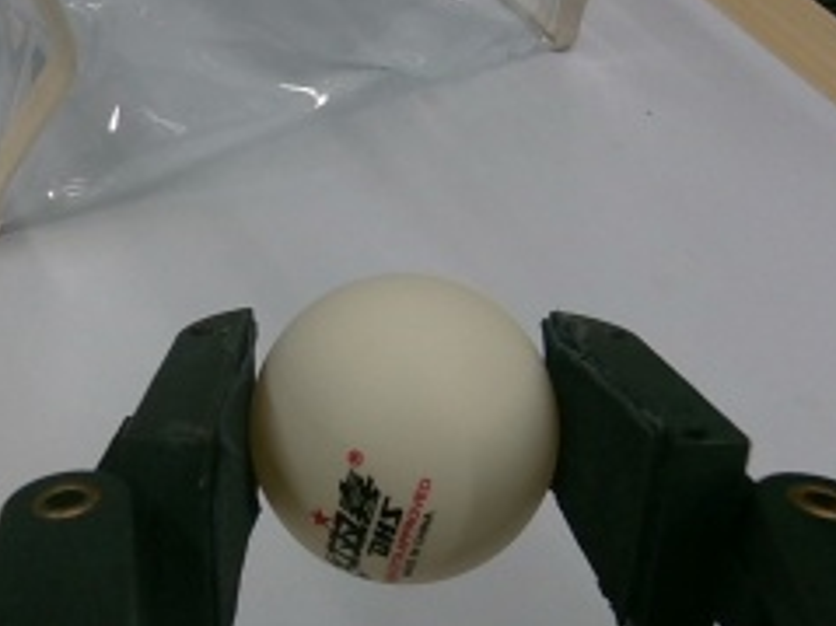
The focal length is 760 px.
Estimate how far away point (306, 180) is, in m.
0.255
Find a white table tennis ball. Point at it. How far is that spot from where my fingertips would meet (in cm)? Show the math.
Where the fingertips would meet: at (398, 372), depth ≈ 11.2 cm
White table tennis ball: at (404, 407), depth ≈ 7.0 cm
Forward = object depth − fingertip depth = 7.0 − 11.2 = -4.2 cm
Right of the fingertips ≈ -0.3 cm
Down from the fingertips ≈ 0.1 cm
Distance = √(forward² + right² + down²) = √((-4.2)² + (-0.3)² + 0.1²) = 4.2 cm
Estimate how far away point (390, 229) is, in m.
0.248
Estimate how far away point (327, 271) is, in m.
0.236
